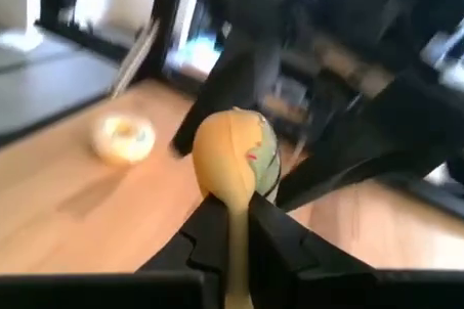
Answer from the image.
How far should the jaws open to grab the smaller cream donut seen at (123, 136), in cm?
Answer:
approx. 7.6 cm
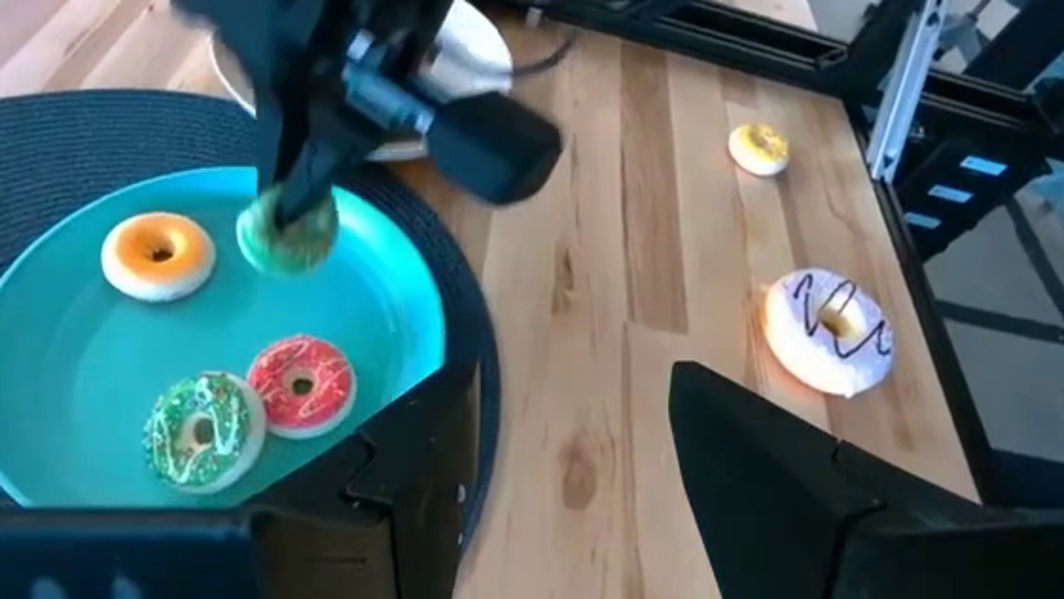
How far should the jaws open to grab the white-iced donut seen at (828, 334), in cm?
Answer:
approx. 8.4 cm
